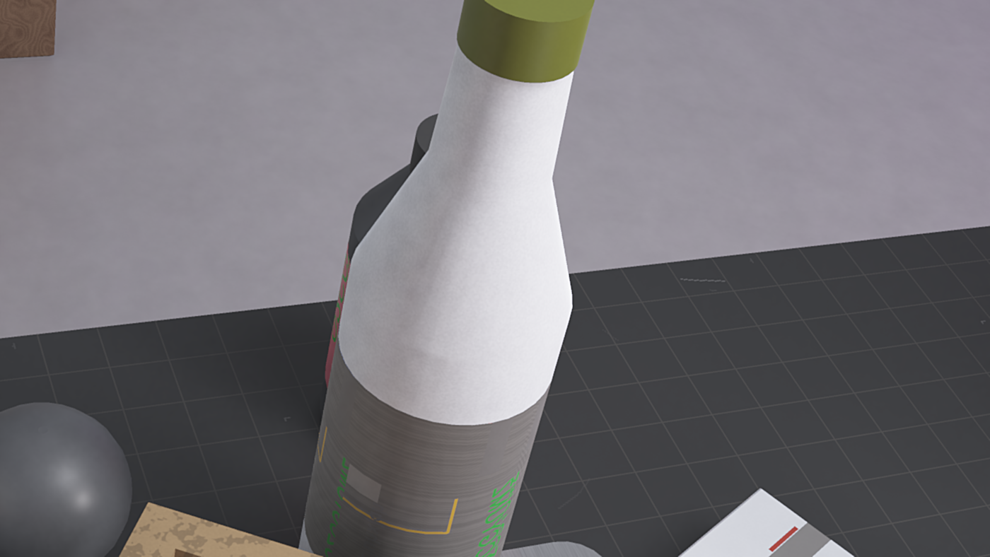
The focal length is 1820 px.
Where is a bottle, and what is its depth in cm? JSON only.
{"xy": [455, 307], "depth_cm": 45.8}
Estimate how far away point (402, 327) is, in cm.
46.3
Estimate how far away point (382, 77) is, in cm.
214.4
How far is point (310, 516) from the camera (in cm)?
53.2
